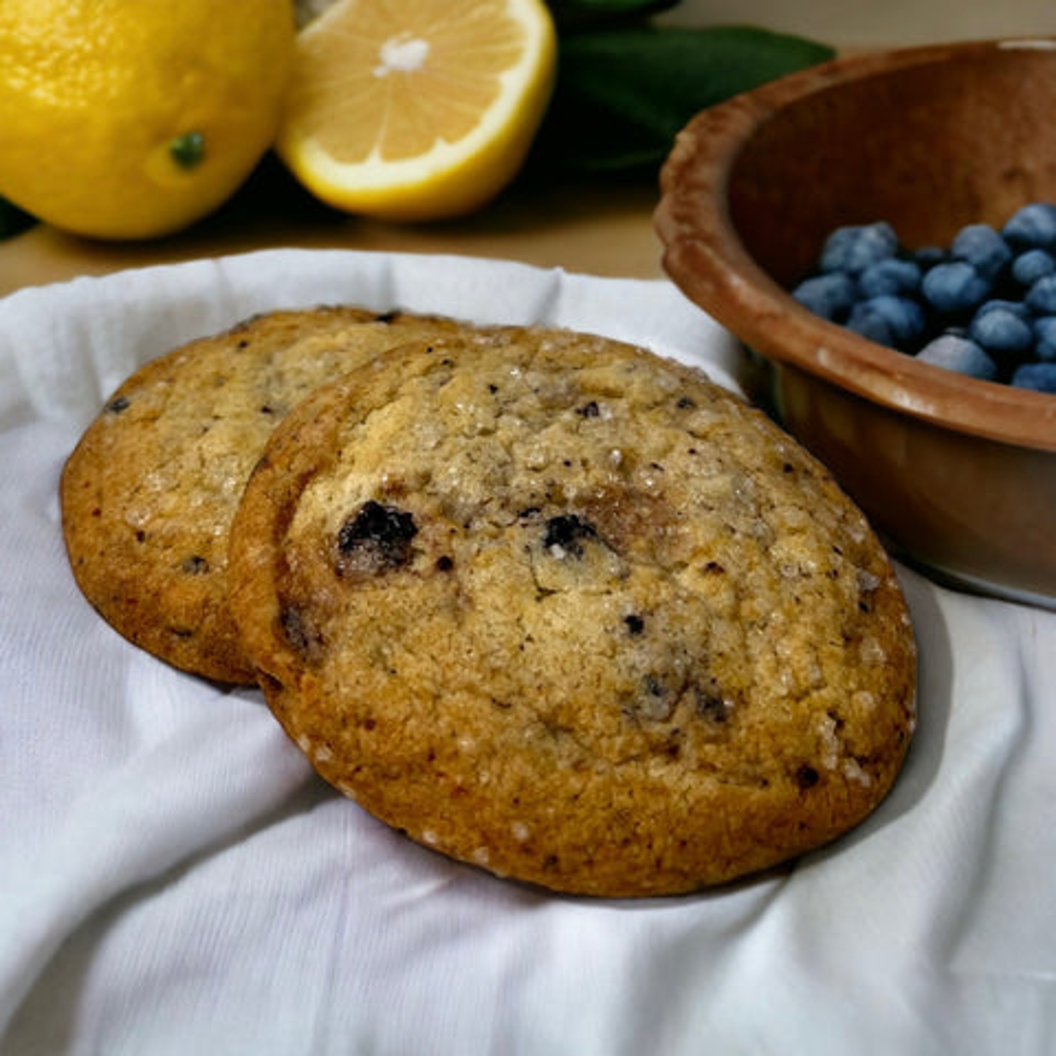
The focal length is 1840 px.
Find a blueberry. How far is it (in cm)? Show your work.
Pixel: (958, 357)
Edges: (925, 346), (995, 368)
Apparent size = sqrt((995 - 925)**2 + (368 - 346)**2) = 73 px
Real size ~ 1.1 cm
Distance = focal length * real size / apparent size = 1840 * 1.1 / 73 = 27.7 cm
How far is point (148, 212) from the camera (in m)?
0.37
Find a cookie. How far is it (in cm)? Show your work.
Pixel: (575, 612)
Edges: (245, 493), (905, 744)
Apparent size = sqrt((905 - 245)**2 + (744 - 493)**2) = 706 px
Real size ~ 9.2 cm
Distance = focal length * real size / apparent size = 1840 * 9.2 / 706 = 24.0 cm
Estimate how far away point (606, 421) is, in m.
0.26
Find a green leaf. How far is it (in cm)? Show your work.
Pixel: (652, 89)
Edges: (540, 130), (826, 45)
Apparent size = sqrt((826 - 540)**2 + (130 - 45)**2) = 298 px
Real size ~ 6.6 cm
Distance = focal length * real size / apparent size = 1840 * 6.6 / 298 = 40.8 cm
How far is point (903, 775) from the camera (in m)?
0.24
